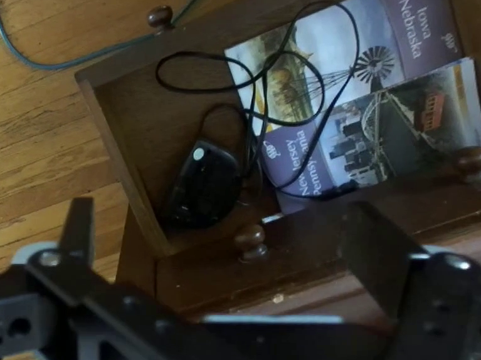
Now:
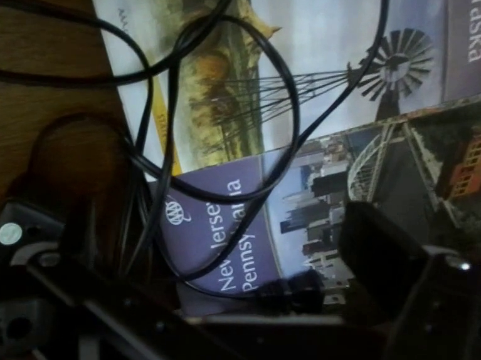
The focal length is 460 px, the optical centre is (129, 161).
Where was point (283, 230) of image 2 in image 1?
[331, 157]
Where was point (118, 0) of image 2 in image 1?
[236, 50]
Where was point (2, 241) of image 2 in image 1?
[195, 158]
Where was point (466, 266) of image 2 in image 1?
on the gripper
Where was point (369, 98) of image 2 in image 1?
[365, 81]
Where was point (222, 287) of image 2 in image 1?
[302, 193]
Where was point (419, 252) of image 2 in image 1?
on the gripper
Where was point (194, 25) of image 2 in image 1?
[271, 57]
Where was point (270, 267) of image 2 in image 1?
[327, 179]
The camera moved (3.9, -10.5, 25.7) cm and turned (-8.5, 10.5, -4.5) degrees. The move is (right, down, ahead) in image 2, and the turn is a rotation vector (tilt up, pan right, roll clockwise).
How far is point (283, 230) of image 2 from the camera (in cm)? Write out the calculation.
Same point in image 1: (331, 157)
Lens distortion: small
With the camera's turn undone = (331, 157) rotated by (8.5, -10.5, 4.5) degrees = (241, 102)
Shift in y = 102 - 230 = -128 px
Pixels from centre = 102 - 161 = -59 px
Depth = (focal length * move down - pixels from centre * move ahead) / shift = (460 * (-10.5) - (-59) * 25.7) / (-128) = (-4830 - (-1516.3)) / (-128) = -3313.7 / (-128) = 25.9 cm
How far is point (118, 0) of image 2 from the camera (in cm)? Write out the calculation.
Same point in image 1: (236, 50)
Lens distortion: small
With the camera's turn undone = (236, 50) rotated by (8.5, -10.5, 4.5) degrees = (164, -16)
Shift in x = 164 - 118 = 46 px
Pixels from centre = 164 - 129 = 35 px
Depth = (focal length * move right - pixels from centre * move ahead) / shift = (460 * 3.9 - 35 * 25.7) / 46 = (1794 - 899.5) / 46 = 894.5 / 46 = 19.4 cm
